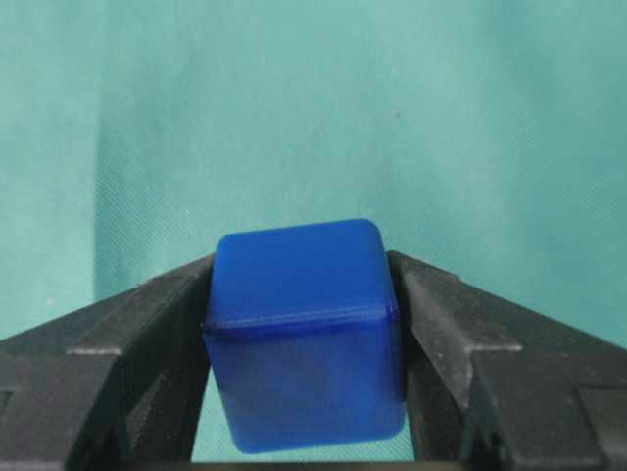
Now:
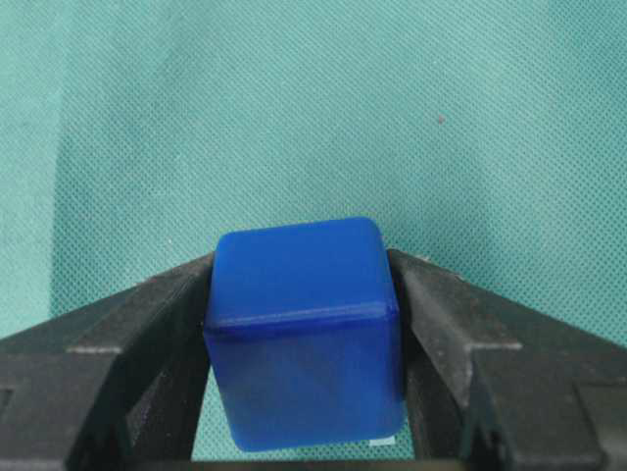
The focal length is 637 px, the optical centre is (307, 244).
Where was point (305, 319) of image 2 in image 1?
moved
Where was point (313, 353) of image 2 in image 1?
moved
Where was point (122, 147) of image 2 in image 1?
[149, 137]
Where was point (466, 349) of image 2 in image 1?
on the gripper
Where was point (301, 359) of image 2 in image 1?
moved
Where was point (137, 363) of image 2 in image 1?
on the gripper
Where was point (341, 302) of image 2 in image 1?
moved
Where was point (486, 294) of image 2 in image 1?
on the gripper
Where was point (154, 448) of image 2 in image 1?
on the gripper
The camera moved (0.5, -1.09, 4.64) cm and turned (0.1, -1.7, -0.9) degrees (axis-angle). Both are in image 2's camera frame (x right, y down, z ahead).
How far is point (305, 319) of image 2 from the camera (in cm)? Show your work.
Same point in image 1: it moved, so can't triangulate
Estimated depth ≈ 12.9 cm
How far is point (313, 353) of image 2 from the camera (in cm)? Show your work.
Same point in image 1: it moved, so can't triangulate
Estimated depth ≈ 13.2 cm
